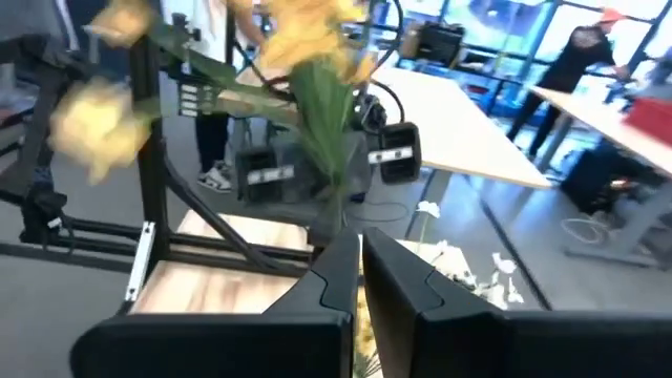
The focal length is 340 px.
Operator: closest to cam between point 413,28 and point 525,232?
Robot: Point 525,232.
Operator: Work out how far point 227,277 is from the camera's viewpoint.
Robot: 2.5 feet.
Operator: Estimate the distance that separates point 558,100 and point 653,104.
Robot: 2.1 feet.
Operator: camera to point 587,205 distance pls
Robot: 10.0 feet.
